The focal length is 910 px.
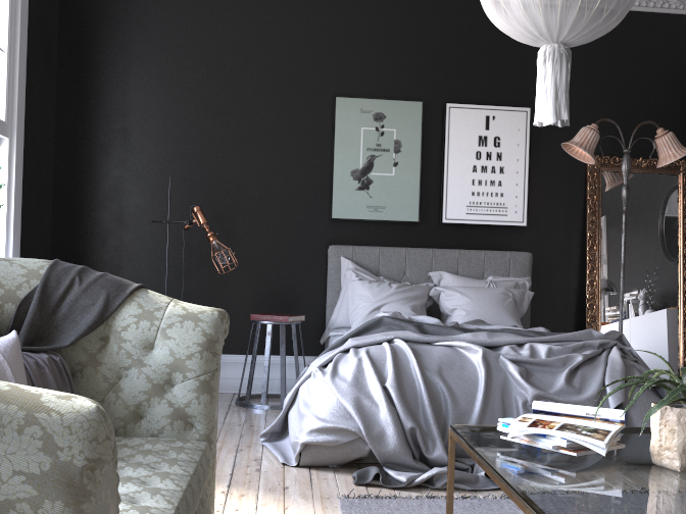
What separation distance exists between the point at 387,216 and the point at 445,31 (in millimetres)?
1726

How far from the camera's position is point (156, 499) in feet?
9.00

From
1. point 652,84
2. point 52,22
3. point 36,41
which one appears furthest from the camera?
point 652,84

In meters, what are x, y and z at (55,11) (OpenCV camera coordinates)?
(-2.37, -2.03, 7.65)

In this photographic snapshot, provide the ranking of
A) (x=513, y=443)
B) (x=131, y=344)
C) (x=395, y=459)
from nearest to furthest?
(x=513, y=443) → (x=131, y=344) → (x=395, y=459)

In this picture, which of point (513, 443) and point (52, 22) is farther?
point (52, 22)

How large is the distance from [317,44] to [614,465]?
5.81 meters

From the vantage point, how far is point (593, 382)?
5202mm

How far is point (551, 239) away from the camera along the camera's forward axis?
8.02 meters

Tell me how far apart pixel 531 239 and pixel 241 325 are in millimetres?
2668

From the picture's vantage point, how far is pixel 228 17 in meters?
7.84

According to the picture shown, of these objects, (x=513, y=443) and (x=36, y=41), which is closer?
(x=513, y=443)

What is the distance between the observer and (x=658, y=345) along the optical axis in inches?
312

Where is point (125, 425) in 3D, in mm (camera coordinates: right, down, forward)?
(-875, 681, 3698)

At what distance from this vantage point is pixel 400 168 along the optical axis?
7887mm

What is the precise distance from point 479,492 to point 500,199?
3811 mm

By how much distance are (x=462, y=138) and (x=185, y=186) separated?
2.44 meters

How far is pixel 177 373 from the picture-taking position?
12.2 feet

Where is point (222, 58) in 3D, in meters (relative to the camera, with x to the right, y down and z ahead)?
(-1.03, -1.70, 7.84)

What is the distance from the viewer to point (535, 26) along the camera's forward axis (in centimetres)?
416

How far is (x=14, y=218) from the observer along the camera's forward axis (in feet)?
20.4

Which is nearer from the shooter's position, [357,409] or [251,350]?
[357,409]

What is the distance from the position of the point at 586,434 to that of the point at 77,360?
80.6 inches
